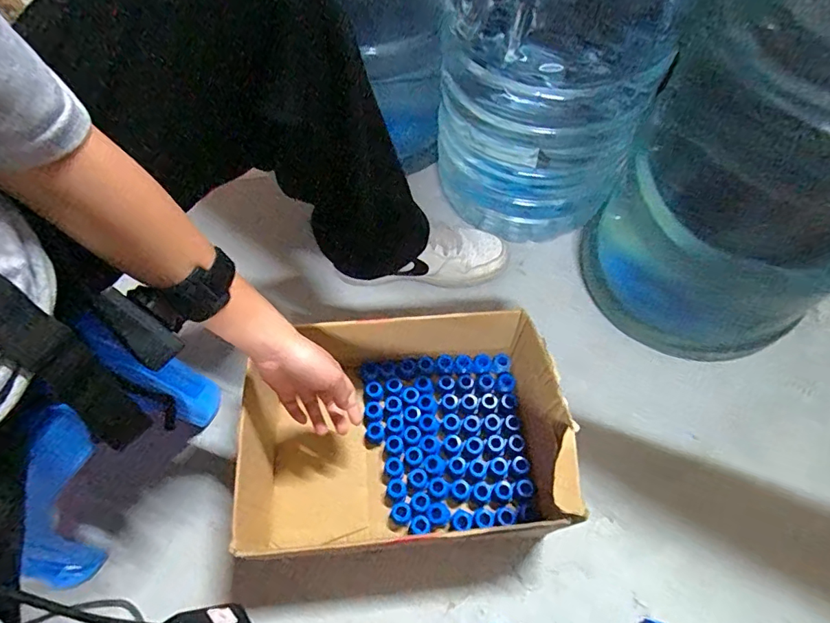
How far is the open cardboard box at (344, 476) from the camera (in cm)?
52.6
